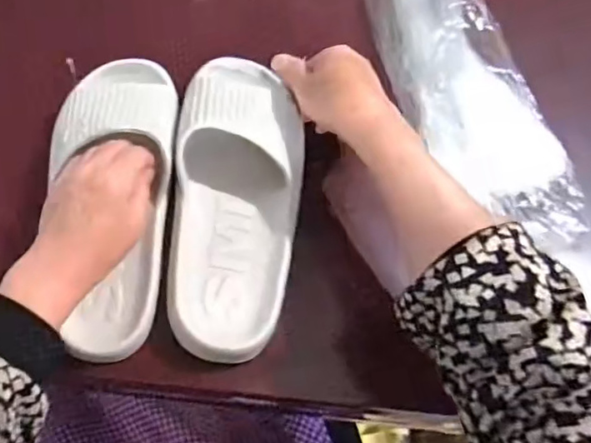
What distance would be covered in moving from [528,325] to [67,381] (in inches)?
17.64

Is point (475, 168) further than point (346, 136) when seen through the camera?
Yes

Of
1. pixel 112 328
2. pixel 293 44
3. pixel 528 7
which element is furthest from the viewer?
pixel 528 7

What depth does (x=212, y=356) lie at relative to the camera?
41.9 cm

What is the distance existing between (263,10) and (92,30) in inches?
7.70

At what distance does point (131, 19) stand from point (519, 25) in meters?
0.549

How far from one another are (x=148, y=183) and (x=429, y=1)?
0.359m

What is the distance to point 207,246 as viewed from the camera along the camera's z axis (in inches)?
17.42

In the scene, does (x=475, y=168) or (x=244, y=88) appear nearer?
(x=244, y=88)

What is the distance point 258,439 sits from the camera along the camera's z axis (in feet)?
2.032

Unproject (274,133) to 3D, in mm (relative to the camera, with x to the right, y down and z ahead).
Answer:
(-20, -74, 463)

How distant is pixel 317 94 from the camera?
1.491ft

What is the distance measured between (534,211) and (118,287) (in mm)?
356

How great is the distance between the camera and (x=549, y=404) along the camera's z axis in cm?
34.3

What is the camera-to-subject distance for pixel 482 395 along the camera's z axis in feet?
1.178

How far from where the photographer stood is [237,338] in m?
0.425

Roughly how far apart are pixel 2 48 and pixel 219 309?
1.253 feet

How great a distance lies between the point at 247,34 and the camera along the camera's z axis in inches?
24.03

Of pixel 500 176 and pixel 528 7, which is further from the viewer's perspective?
pixel 528 7

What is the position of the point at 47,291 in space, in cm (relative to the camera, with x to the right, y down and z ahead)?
(-16.6, 4.7, 35.6)

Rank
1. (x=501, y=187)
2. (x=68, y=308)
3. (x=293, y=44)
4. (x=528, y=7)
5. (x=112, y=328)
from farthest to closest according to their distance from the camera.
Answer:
(x=528, y=7), (x=293, y=44), (x=501, y=187), (x=112, y=328), (x=68, y=308)

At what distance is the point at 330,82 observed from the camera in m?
0.448

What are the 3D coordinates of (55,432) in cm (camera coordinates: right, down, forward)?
(-24.7, 21.6, 55.7)
